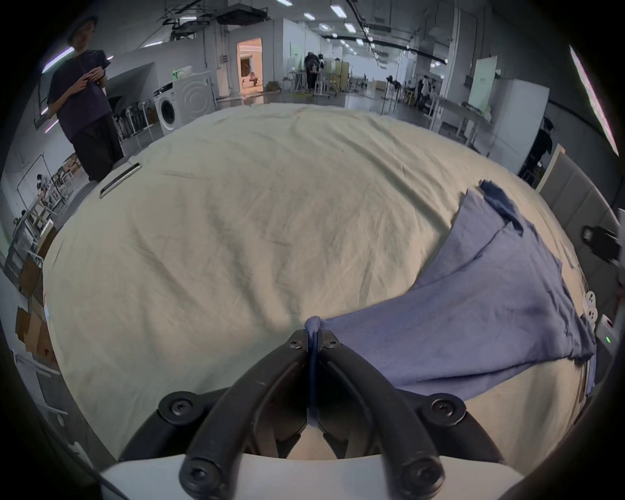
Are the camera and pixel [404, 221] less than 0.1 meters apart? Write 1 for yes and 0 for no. 0
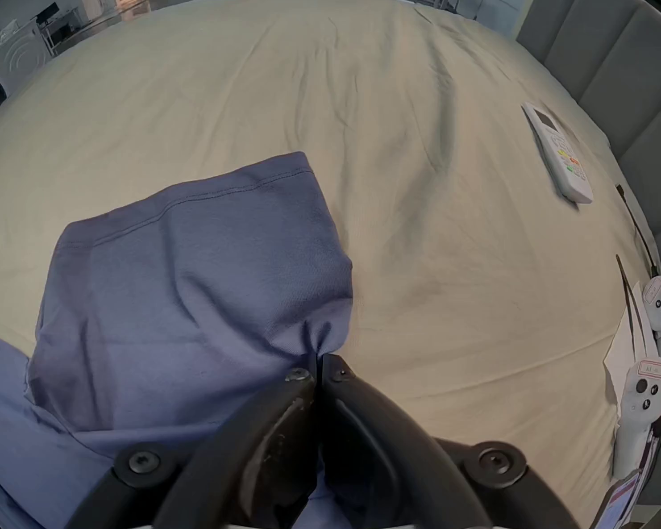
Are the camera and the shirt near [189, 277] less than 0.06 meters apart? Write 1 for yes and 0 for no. 0
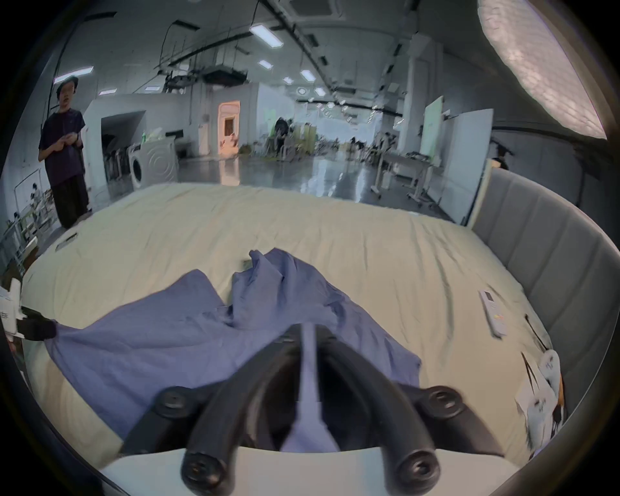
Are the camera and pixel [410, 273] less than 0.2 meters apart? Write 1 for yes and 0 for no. 0
